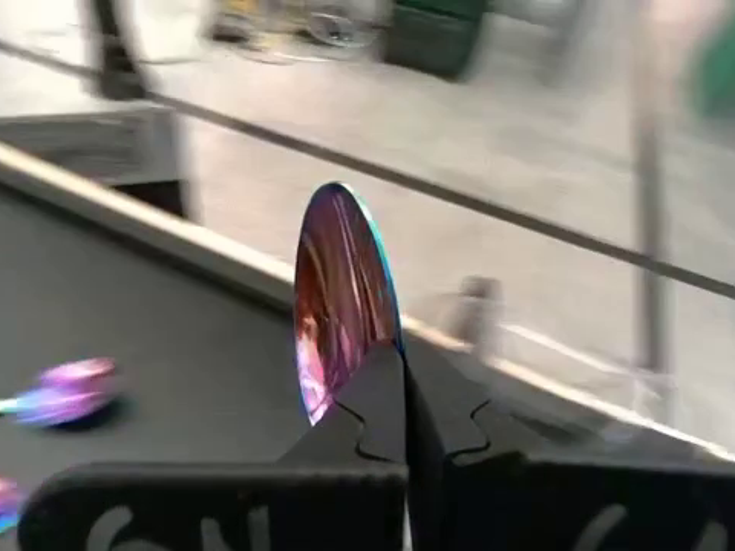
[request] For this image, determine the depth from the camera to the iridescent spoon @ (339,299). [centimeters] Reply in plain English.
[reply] The iridescent spoon @ (339,299) sits 13.7 cm from the camera.
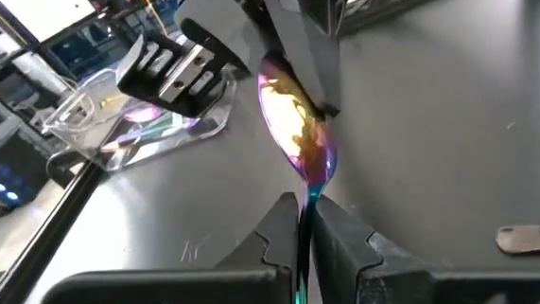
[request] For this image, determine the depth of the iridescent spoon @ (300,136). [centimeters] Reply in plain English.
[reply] The iridescent spoon @ (300,136) sits 10.1 cm from the camera.
